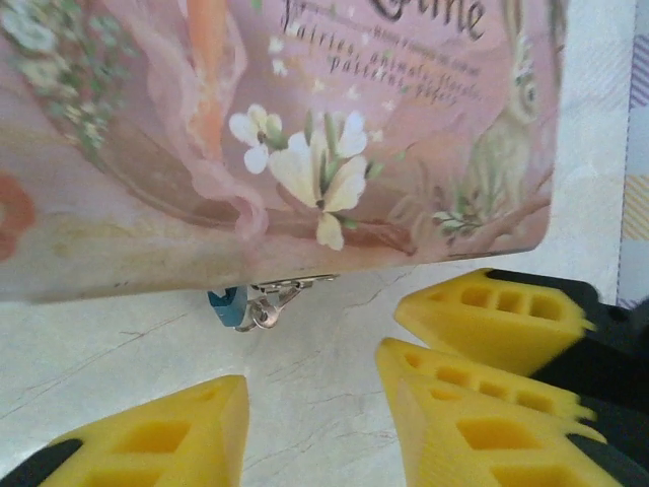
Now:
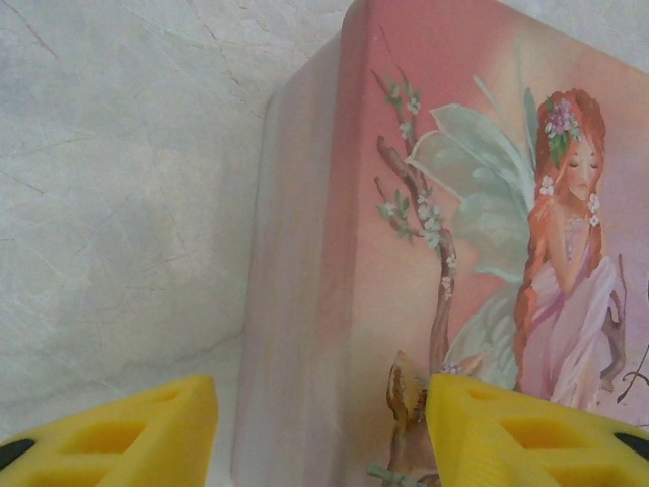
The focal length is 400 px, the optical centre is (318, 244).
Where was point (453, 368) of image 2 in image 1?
moved
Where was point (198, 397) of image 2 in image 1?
on the gripper
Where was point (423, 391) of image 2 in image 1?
moved
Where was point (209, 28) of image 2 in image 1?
out of view
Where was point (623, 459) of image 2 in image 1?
on the gripper
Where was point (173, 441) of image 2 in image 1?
on the gripper
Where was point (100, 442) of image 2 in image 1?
on the gripper
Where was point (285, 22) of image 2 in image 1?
out of view
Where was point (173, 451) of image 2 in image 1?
on the gripper
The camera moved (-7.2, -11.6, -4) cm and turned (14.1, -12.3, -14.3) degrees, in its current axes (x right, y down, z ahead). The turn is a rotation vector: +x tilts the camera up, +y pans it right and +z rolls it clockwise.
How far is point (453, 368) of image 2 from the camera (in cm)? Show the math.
Match in image 1: it moved, so can't triangulate
Depth by eye ≈ 9.4 cm
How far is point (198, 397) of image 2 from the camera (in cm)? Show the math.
Match in image 1: it moves with the camera, so can't triangulate
Depth by eye ≈ 8.0 cm
